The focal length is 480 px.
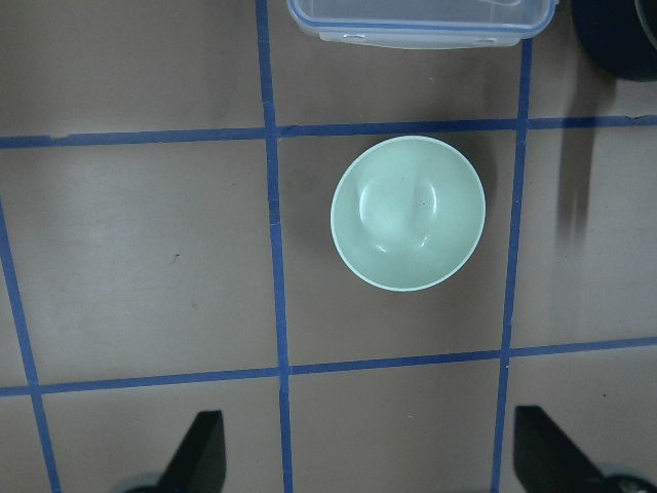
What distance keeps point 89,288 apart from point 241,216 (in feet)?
0.522

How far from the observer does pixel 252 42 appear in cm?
41.3

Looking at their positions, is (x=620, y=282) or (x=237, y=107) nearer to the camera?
(x=237, y=107)

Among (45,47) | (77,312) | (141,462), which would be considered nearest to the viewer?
(45,47)

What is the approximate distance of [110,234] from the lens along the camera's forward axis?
0.440 metres

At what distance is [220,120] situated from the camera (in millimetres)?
426

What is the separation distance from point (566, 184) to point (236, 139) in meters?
0.322

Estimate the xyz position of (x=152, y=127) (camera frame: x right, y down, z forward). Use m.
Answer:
(-0.157, -0.105, 0.421)

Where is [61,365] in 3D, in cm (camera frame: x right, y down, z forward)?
(-26.4, 11.6, 46.6)

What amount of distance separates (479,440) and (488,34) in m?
0.420

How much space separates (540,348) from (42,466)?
0.539 meters

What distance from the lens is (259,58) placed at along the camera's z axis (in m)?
0.416

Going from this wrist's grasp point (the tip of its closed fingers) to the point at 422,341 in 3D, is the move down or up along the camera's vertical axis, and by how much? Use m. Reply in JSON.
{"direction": "down", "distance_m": 0.042}

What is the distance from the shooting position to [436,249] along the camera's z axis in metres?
0.449

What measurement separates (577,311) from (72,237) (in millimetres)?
511

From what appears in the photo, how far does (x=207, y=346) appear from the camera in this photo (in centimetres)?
47.7

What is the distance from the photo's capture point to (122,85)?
0.411 metres

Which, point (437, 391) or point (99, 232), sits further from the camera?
point (437, 391)

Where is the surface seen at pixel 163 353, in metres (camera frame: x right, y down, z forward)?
(-0.166, 0.107, 0.474)

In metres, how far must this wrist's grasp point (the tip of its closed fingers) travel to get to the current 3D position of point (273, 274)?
0.314

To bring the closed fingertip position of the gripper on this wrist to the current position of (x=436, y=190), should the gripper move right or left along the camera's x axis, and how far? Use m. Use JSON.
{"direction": "right", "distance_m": 0.088}

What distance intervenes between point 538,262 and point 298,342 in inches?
10.21

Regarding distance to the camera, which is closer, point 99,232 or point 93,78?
point 93,78

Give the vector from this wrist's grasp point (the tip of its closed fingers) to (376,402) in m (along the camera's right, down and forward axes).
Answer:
(0.037, 0.109, 0.351)

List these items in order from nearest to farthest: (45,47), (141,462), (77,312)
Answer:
(45,47) → (77,312) → (141,462)

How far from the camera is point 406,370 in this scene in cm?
50.5

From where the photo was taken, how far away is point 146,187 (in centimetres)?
43.3
